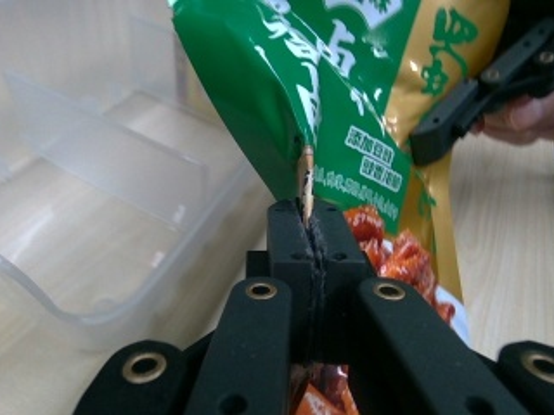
straight-line distance pixel (11, 362) to pixel (45, 109) (cm):
12.7
viewer distance to pixel (347, 63) (cm):
14.1
straight-line distance pixel (251, 89) to pixel (426, 267) (cm):
9.8
